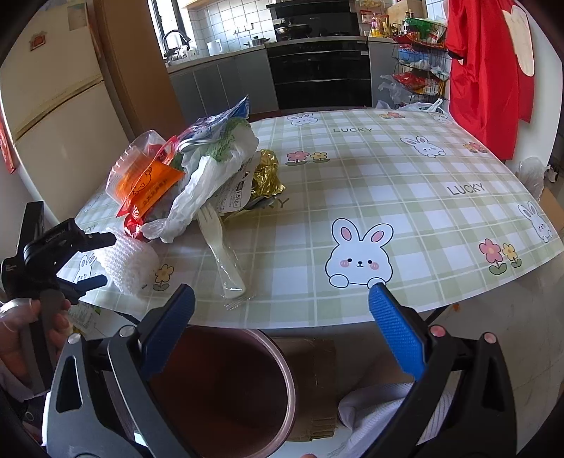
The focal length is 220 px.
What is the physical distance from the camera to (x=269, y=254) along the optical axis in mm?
243

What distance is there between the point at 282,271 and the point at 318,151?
262 mm

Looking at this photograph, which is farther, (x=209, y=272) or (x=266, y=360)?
(x=266, y=360)

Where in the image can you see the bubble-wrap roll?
(127, 264)

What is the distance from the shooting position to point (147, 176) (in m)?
0.226

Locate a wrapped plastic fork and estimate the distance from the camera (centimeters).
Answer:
[221, 246], 22.7 centimeters

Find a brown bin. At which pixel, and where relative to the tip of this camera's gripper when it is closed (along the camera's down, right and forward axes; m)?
(287,380), offset (0.166, 0.006, 0.102)

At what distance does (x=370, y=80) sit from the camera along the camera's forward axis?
1.526 m

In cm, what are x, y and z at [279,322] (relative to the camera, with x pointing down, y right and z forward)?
(8.8, -0.3, 18.5)

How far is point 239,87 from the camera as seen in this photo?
1.762 metres

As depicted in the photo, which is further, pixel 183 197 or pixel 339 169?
pixel 339 169

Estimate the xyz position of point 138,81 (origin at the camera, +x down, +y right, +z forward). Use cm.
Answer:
(-64.5, -64.6, 64.8)

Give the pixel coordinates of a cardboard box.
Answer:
(317,380)

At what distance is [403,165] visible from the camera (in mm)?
323

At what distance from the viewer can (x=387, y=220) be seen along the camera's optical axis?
0.809 ft

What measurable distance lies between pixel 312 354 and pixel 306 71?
2079 mm

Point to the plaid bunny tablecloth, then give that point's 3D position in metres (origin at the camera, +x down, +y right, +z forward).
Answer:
(405,183), at (-0.064, 0.186, 0.288)

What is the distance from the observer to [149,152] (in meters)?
0.241

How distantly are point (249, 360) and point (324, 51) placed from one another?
213.7cm

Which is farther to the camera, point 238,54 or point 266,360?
point 238,54

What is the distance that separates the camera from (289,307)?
19.5 cm

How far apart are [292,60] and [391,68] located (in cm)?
88.9
